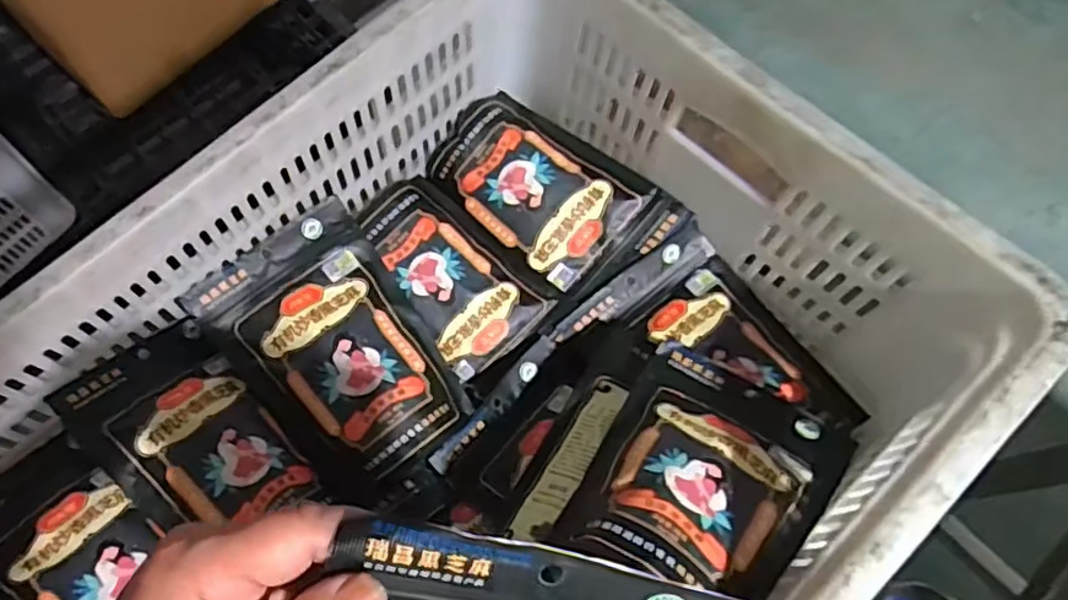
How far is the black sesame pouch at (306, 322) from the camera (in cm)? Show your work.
Edge pixels: (256, 245), (400, 468)
True size ≈ 19.2 cm
Size in pixels = √((400 - 256)² + (468 - 245)²) = 265 px
Focal length ≈ 720 px
Distance = focal length · true size / size in pixels = 720 · 19.2 / 265 = 52.2 cm
